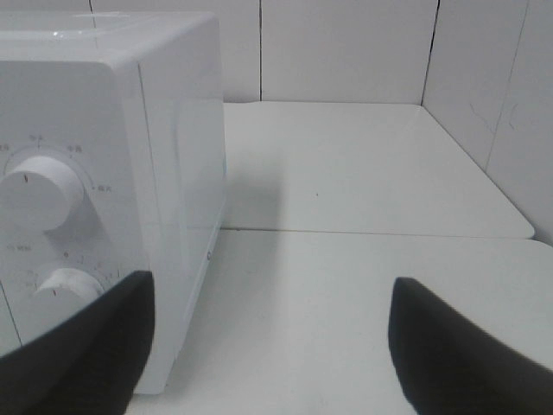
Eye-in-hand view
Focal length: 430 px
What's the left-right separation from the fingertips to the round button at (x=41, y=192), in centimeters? 11 centimeters left
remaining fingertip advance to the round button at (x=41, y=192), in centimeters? approx. 9 centimeters
